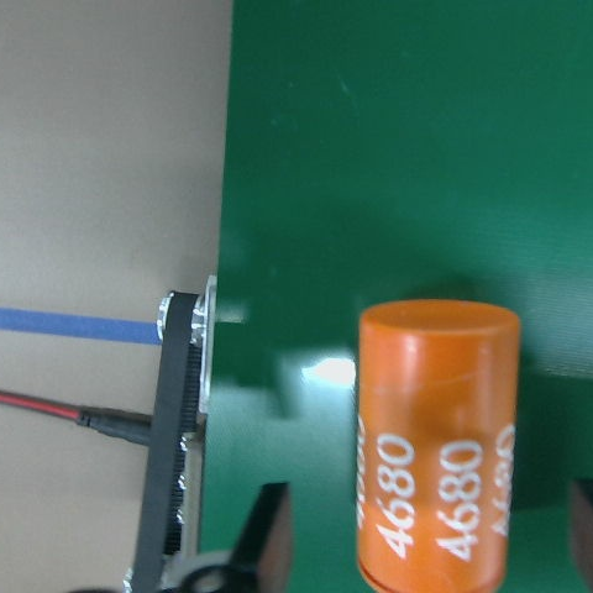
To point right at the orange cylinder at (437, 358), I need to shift zero centimetres right and four centimetres up.
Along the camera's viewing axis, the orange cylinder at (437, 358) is fourteen centimetres out.
